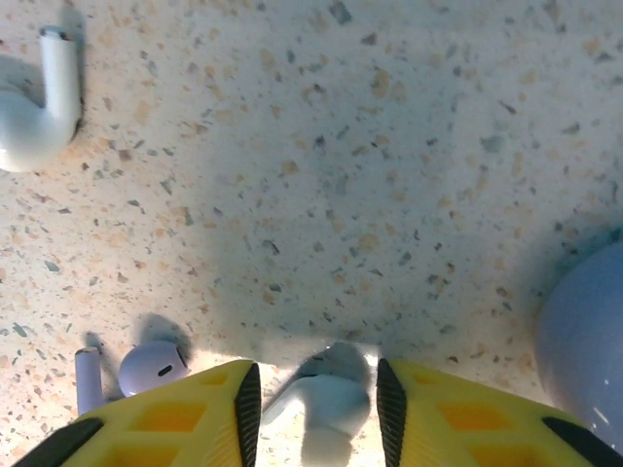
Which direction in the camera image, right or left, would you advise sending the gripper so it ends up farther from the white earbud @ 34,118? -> Right.
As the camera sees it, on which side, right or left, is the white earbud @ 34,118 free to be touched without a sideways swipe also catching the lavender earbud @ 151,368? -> Left.
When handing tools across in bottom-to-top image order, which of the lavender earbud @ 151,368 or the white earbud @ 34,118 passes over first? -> The lavender earbud.
